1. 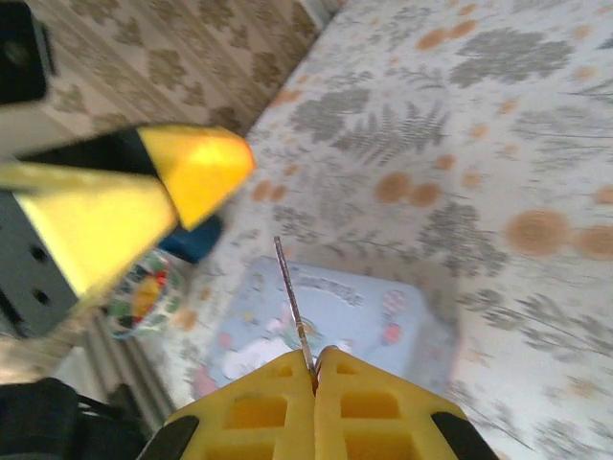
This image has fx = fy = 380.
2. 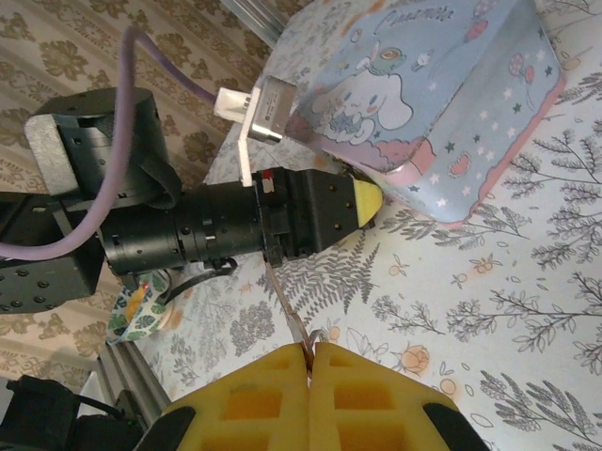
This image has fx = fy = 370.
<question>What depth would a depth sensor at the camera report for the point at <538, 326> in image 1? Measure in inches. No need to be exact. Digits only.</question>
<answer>10</answer>
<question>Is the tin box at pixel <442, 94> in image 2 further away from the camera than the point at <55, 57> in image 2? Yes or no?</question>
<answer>No</answer>
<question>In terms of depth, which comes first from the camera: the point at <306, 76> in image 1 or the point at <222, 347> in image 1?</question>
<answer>point at <222, 347> in image 1</answer>
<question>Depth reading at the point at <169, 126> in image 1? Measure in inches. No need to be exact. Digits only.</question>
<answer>8</answer>
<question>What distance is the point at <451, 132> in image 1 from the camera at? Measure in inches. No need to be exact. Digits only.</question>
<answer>15</answer>
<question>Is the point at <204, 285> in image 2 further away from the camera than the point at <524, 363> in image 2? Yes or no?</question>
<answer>Yes</answer>
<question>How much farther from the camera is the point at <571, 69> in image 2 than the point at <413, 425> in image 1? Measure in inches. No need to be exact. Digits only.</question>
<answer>7</answer>
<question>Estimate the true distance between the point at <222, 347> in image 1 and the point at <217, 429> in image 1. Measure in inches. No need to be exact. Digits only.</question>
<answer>10</answer>
